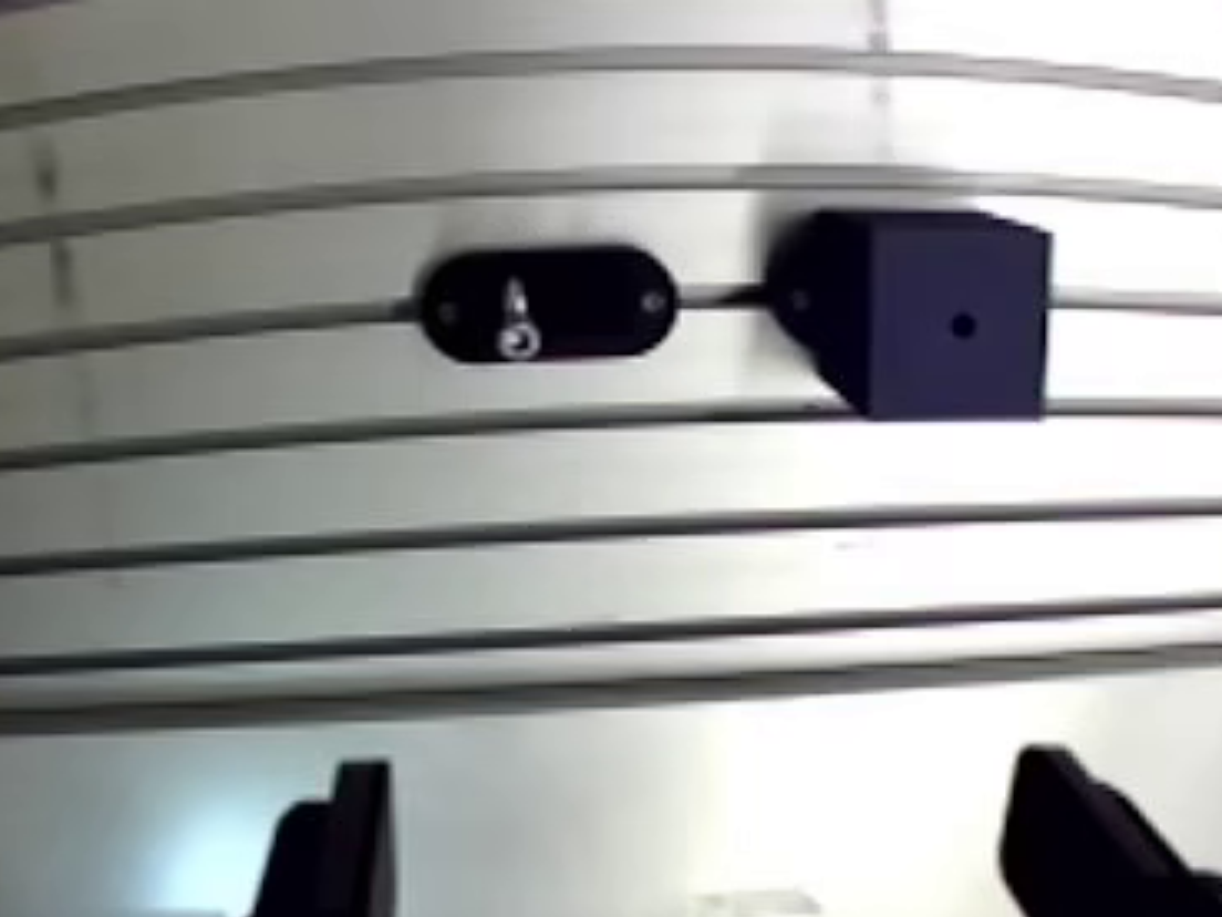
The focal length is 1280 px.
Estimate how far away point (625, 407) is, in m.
0.532
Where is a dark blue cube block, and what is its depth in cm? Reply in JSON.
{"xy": [928, 307], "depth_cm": 44.1}
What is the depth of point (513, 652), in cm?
57.7
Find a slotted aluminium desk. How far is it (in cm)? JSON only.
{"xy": [410, 632], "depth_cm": 57.3}
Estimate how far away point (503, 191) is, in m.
0.497
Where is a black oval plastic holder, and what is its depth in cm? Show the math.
Location: (549, 307)
Endpoints: (416, 308), (678, 299)
Span in pixels = sqrt((678 - 416)**2 + (308 - 299)**2) = 262 px
True span ~ 10.6 cm
Distance = focal length * true span / span in pixels = 1280 * 10.6 / 262 = 51.8 cm
